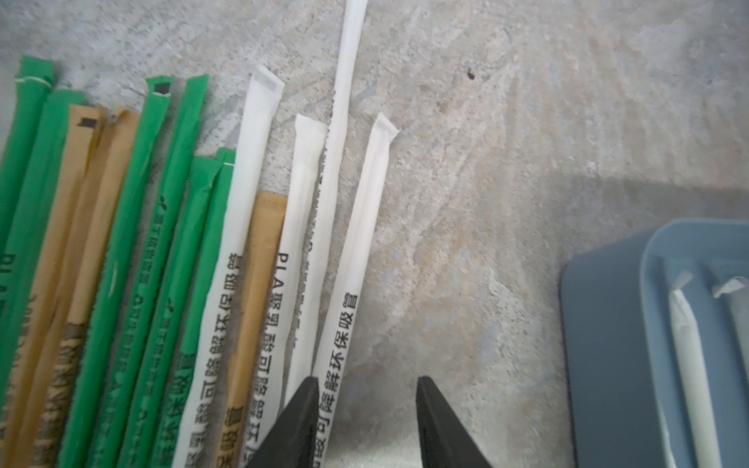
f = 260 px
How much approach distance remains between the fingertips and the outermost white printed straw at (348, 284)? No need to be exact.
Roughly 3 cm ahead of the tips.

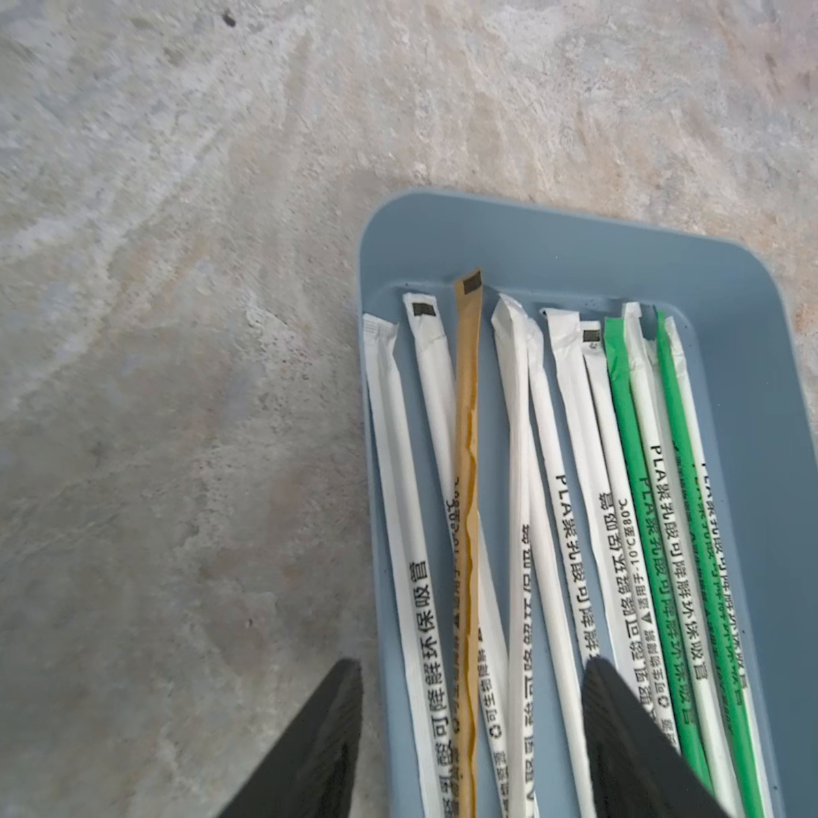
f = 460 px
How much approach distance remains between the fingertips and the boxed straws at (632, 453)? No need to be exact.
Roughly 10 cm ahead of the tips.

